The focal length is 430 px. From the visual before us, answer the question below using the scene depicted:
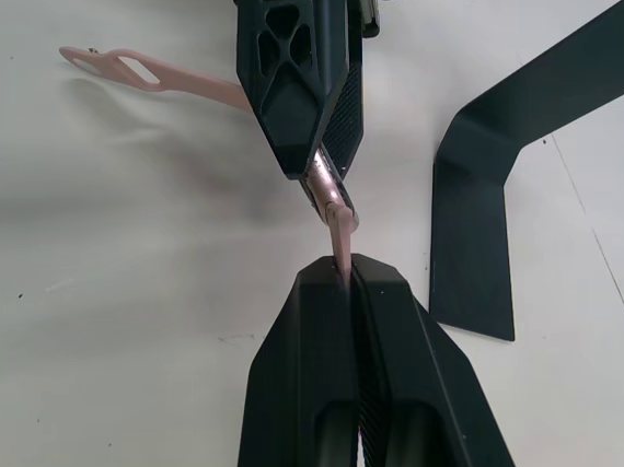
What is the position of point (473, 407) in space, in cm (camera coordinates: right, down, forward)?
(2.3, 2.5, 6.2)

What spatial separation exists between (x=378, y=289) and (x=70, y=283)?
0.351ft

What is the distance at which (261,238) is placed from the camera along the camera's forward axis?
173 mm

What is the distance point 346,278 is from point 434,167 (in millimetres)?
172

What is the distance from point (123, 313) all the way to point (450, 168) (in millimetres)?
180

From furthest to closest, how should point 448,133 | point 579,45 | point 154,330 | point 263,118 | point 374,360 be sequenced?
point 448,133 → point 579,45 → point 154,330 → point 263,118 → point 374,360

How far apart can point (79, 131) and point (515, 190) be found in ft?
0.783

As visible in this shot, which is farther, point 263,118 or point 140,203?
point 140,203

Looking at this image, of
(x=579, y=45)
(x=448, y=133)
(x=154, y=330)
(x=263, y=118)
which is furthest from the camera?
(x=448, y=133)

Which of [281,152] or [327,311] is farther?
[281,152]

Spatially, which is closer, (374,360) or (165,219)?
(374,360)

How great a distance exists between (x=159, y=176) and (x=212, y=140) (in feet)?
0.094

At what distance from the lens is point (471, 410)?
0.062 metres

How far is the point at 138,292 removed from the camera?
0.471 feet

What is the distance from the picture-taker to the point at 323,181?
0.344 feet

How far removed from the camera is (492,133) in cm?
24.6

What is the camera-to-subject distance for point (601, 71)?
20.0cm

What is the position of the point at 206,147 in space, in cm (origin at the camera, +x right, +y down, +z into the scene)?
(-4.4, -3.5, 17.5)

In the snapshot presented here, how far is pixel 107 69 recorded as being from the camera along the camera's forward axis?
16.2cm

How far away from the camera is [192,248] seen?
158 millimetres

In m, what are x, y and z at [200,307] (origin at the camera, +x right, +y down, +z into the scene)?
(-0.039, 0.026, 0.151)

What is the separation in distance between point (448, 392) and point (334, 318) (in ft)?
0.064

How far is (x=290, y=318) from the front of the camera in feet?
0.238
